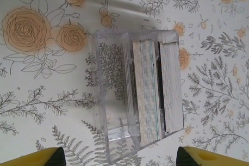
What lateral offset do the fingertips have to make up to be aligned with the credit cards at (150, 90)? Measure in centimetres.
It's 2.5 centimetres right.
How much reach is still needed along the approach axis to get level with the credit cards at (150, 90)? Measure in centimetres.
The credit cards at (150, 90) is 8.2 centimetres ahead.
